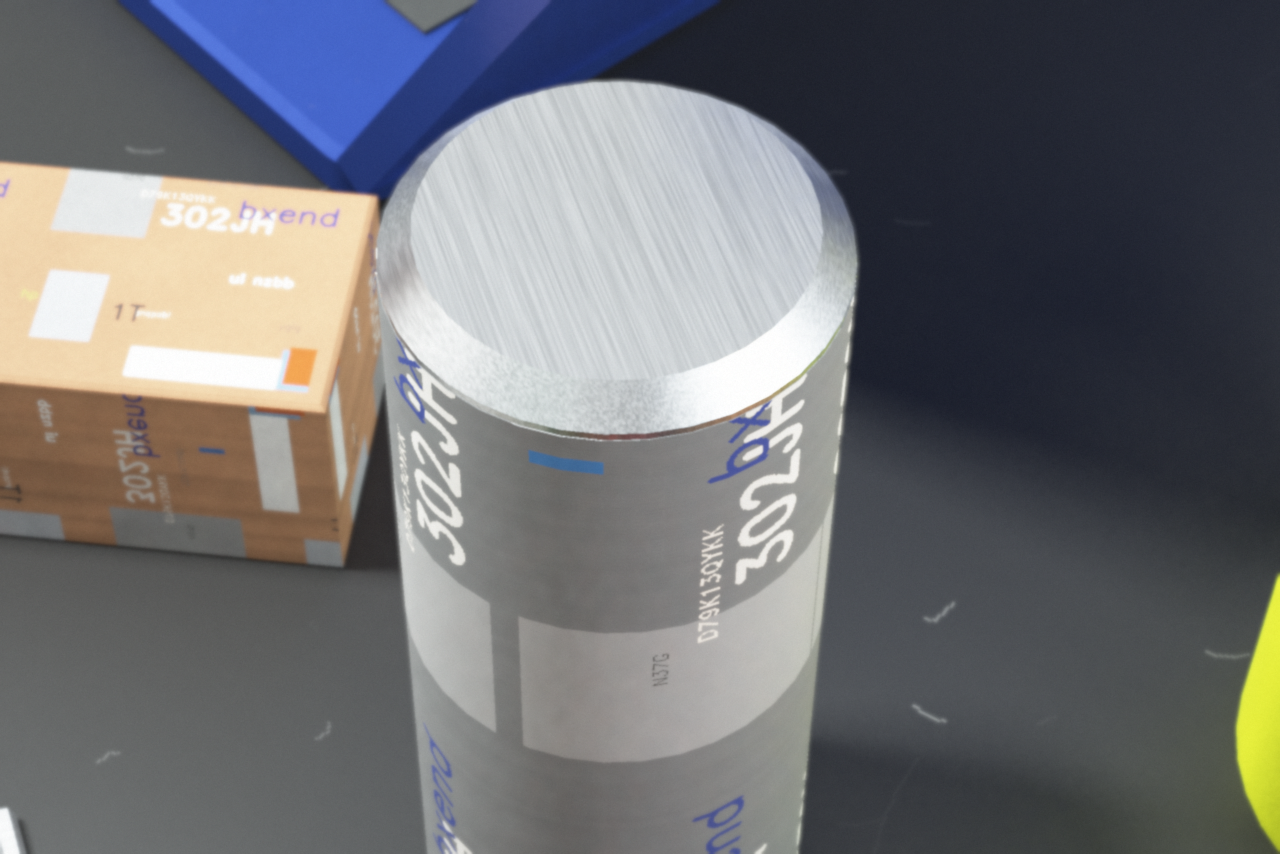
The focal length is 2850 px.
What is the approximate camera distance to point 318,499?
0.434m

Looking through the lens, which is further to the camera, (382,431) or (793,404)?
(382,431)

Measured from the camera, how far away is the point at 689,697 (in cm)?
33.7

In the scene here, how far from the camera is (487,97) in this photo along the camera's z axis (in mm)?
465

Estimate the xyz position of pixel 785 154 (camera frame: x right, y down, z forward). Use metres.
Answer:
(0.016, -0.030, 0.318)

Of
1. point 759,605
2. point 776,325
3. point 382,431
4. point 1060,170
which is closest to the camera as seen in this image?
point 776,325

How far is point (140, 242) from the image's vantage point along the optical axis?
438 millimetres

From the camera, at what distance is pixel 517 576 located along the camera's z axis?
1.050 ft

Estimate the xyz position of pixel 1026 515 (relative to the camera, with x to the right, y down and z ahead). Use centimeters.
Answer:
(6.2, 1.4, 45.6)

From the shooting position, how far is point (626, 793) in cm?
35.1

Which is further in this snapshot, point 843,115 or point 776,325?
point 843,115

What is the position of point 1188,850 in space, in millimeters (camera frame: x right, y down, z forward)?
(80, 62, 417)

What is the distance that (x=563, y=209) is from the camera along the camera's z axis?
0.312m

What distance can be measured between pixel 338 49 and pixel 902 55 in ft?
0.339

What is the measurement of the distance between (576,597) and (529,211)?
44 millimetres

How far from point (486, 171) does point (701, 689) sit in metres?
0.067

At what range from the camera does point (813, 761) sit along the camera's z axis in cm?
42.6

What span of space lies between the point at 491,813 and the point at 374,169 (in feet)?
0.495

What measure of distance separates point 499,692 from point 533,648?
0.013 m

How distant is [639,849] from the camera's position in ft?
1.184

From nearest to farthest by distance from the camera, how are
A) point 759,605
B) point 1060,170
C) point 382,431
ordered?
point 759,605 < point 382,431 < point 1060,170
